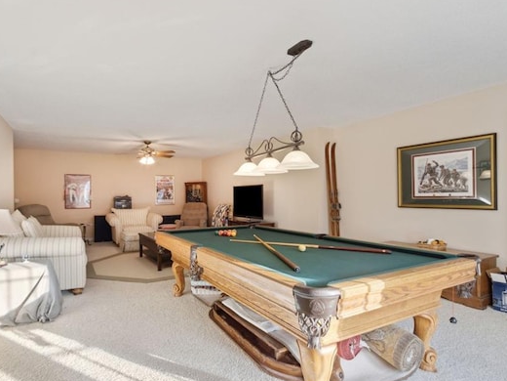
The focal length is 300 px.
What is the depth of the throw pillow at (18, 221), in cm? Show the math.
Edge pixels: (17, 209), (21, 236)
Real size ~ 38.1 cm
Size in pixels = sqrt((21 - 17)**2 + (236 - 209)**2) = 27 px
Distance = focal length * real size / size in pixels = 300 * 38.1 / 27 = 423.3 cm
